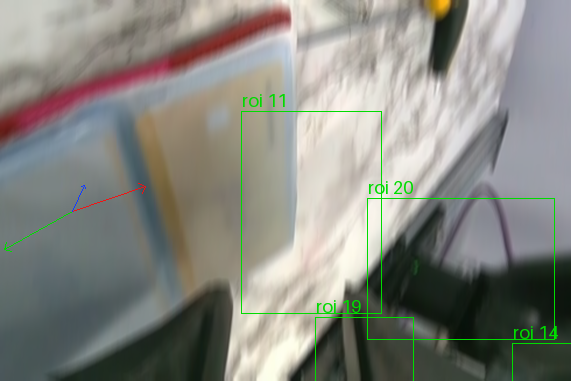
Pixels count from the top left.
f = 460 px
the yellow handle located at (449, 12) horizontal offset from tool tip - 3.8 inches right
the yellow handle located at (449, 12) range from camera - 11.3 inches
